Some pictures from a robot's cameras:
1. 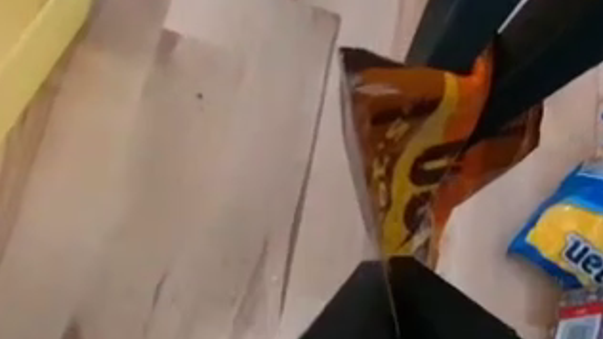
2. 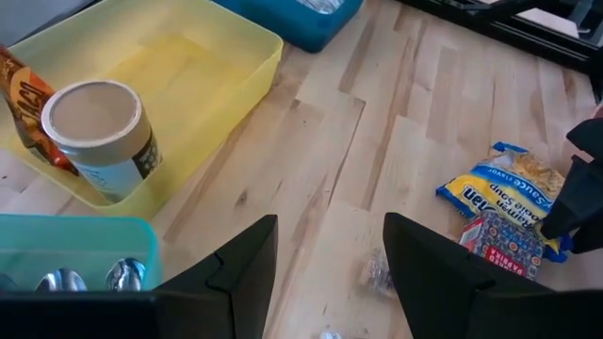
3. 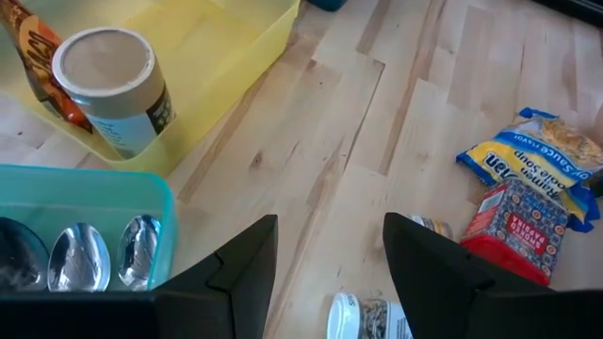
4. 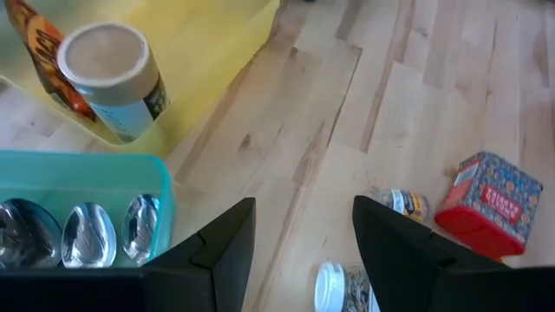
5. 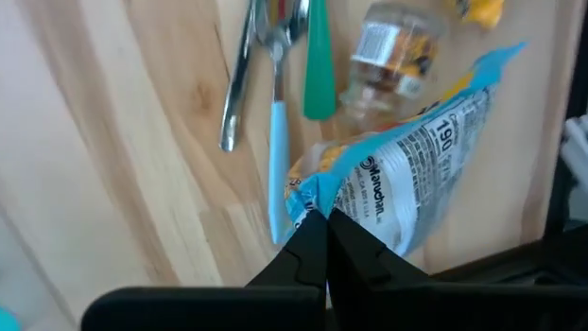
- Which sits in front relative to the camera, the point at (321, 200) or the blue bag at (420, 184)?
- The point at (321, 200)
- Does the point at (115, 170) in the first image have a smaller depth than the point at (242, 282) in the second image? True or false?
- False
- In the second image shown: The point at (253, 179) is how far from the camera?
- 322 mm
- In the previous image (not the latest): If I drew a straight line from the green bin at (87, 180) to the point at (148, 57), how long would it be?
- 131 mm
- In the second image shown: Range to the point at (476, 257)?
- 71 mm
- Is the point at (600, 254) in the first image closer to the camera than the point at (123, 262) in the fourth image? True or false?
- False
